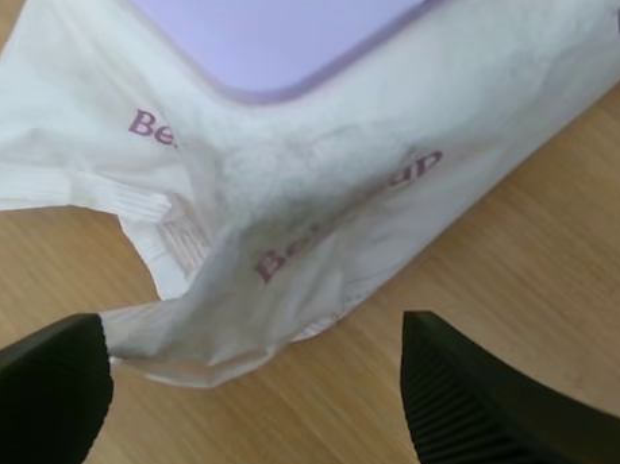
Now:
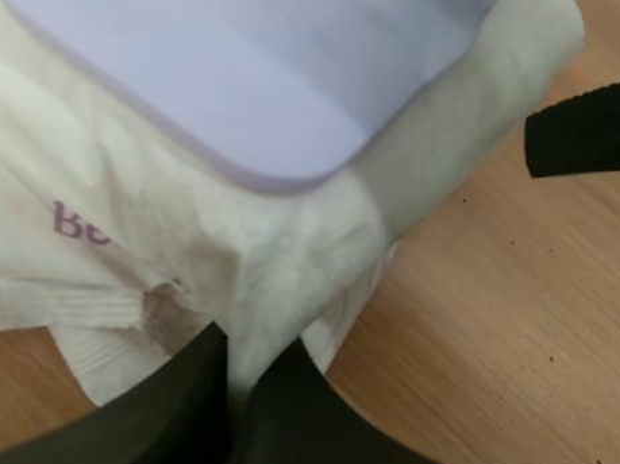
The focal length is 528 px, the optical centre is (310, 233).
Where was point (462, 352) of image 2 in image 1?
[559, 225]
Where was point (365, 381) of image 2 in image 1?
[452, 249]
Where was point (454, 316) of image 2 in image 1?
[553, 191]
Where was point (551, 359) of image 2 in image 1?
out of view
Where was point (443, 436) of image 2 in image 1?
[530, 300]
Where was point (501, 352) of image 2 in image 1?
[606, 225]
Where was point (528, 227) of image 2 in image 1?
out of view
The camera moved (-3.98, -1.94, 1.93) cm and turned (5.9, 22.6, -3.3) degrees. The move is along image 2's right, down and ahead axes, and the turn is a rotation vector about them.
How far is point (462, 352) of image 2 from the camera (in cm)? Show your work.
In image 1: (559, 225)
Lens distortion: small
With the camera's turn undone = (559, 225) rotated by (-5.9, -22.6, 3.3) degrees = (333, 286)
Parallax in x = 333 - 462 = -129 px
Pixels from centre = 333 - 310 = 23 px
Depth = (focal length * move right - pixels from centre * move ahead) / parallax = (528 * (-3.98) - 23 * 1.93) / (-129) = (-2101.44 - 44.39) / (-129) = -2145.83 / (-129) = 16.6 cm
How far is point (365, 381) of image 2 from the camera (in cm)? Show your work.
In image 1: (452, 249)
Lens distortion: small
With the camera's turn undone = (452, 249) rotated by (-5.9, -22.6, 3.3) degrees = (238, 305)
Parallax in x = 238 - 365 = -127 px
Pixels from centre = 238 - 310 = -72 px
Depth = (focal length * move right - pixels from centre * move ahead) / parallax = (528 * (-3.98) - (-72) * 1.93) / (-127) = (-2101.44 - (-138.96)) / (-127) = -1962.48 / (-127) = 15.5 cm
